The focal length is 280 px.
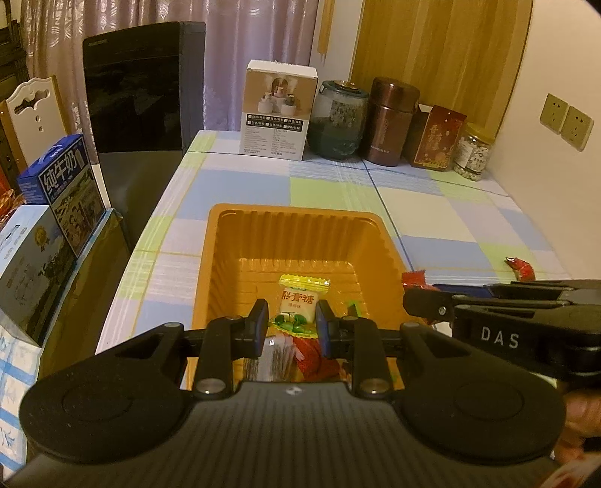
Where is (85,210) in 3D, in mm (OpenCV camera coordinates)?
(-599, -78, 651)

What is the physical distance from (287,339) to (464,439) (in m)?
0.22

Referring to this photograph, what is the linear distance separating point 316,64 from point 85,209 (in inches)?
39.55

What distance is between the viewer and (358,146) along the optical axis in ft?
1.96

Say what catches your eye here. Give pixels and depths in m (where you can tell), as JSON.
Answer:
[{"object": "glass jar", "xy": [338, 120]}, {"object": "checked tablecloth", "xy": [432, 210], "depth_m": 0.504}, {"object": "brown canister", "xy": [390, 120], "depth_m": 0.552}, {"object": "white box", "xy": [278, 112], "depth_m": 0.500}, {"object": "open orange tray", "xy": [222, 262], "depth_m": 0.288}, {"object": "yellow-and-white candy", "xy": [301, 305], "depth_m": 0.158}]

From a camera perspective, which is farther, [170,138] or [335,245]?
[170,138]

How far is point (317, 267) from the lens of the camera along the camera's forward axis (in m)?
0.36

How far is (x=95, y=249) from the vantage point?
27.39 inches

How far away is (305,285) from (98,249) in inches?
32.12

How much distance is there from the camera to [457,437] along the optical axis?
3.8cm

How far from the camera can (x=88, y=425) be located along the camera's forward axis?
0.04 meters

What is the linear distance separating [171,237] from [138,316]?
5.09 inches

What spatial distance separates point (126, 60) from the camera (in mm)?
535

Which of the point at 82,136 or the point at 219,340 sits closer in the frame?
the point at 219,340

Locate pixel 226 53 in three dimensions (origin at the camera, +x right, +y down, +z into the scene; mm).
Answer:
(-341, -948, 1202)

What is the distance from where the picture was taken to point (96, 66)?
20.59 inches

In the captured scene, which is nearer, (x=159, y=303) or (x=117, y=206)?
(x=159, y=303)

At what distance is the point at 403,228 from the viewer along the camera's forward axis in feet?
1.48
